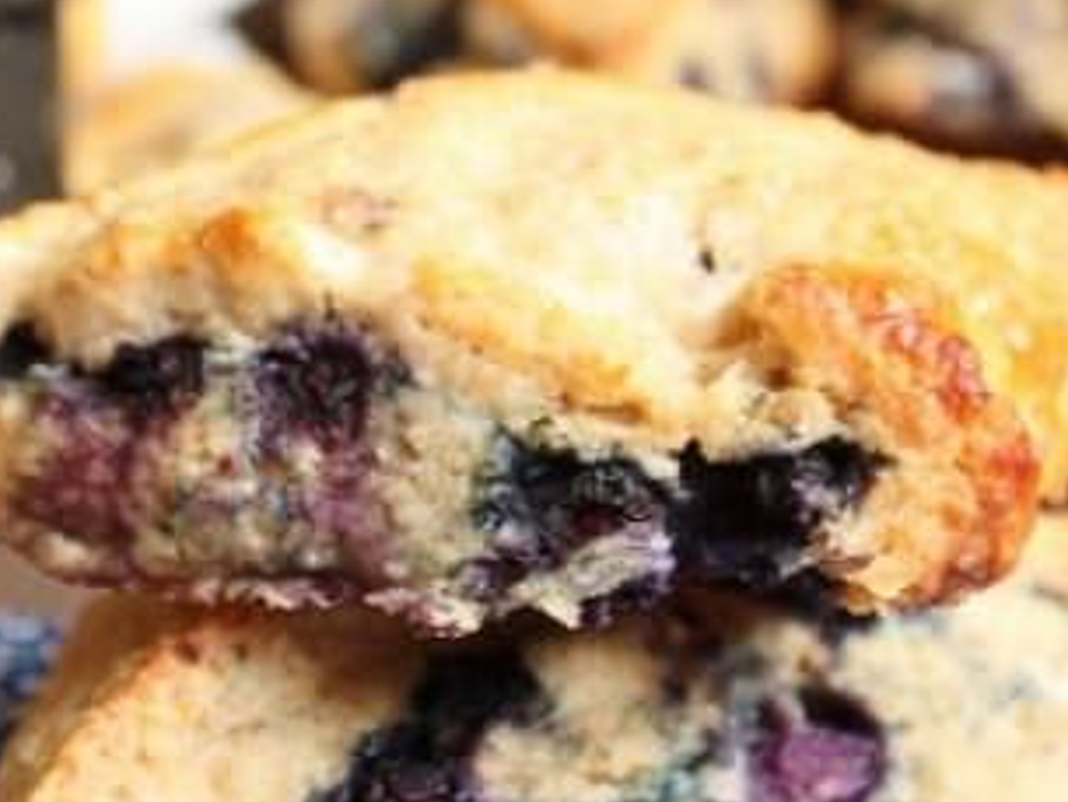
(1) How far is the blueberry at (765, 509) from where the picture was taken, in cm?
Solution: 30.7
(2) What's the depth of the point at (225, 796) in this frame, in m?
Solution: 0.316
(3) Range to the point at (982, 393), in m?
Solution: 0.303
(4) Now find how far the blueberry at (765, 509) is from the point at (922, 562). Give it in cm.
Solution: 1.1
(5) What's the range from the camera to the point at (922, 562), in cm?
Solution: 30.3
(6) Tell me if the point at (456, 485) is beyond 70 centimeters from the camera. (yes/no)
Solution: no
